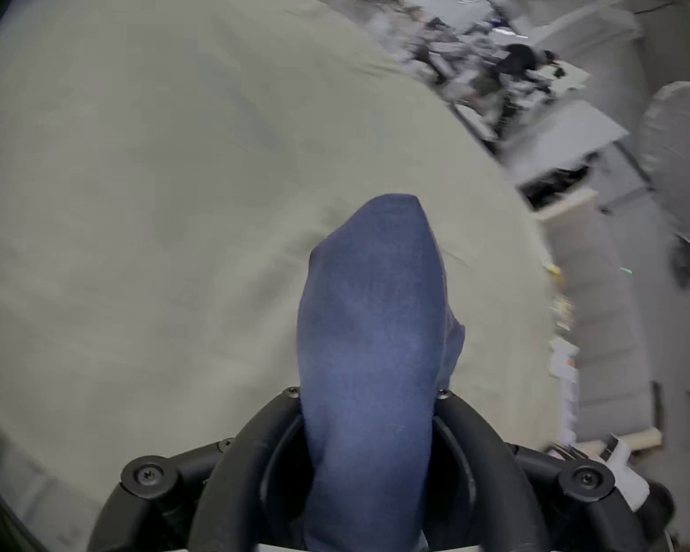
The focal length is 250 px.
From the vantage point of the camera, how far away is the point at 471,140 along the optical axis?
2.724 feet

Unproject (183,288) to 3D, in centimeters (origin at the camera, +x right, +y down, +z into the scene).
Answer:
(-11.1, 0.9, 15.4)

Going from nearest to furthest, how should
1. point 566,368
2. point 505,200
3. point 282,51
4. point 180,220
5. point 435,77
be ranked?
point 180,220
point 282,51
point 566,368
point 505,200
point 435,77

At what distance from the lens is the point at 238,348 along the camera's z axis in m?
0.163

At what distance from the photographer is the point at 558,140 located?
2.005 metres

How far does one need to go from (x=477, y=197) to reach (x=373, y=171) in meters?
0.373

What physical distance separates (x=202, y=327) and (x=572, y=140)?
11.368 feet

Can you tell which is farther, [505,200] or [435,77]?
[435,77]

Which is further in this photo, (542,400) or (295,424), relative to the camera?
(542,400)

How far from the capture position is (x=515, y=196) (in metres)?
0.897

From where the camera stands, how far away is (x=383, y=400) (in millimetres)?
73

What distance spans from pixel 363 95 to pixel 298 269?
0.394 m

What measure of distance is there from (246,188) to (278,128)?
9.9 cm

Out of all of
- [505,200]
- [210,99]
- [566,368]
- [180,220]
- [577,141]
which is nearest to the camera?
[180,220]

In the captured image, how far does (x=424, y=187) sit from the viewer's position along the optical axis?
0.395m

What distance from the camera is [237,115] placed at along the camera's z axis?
22.4cm

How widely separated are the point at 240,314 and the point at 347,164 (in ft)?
0.721

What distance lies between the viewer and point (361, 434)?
70mm

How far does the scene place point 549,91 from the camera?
1.467 metres

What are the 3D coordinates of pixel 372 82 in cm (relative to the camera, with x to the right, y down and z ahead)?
(5.3, -44.1, 46.7)

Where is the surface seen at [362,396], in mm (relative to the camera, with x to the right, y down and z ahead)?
(5, 38, 75)
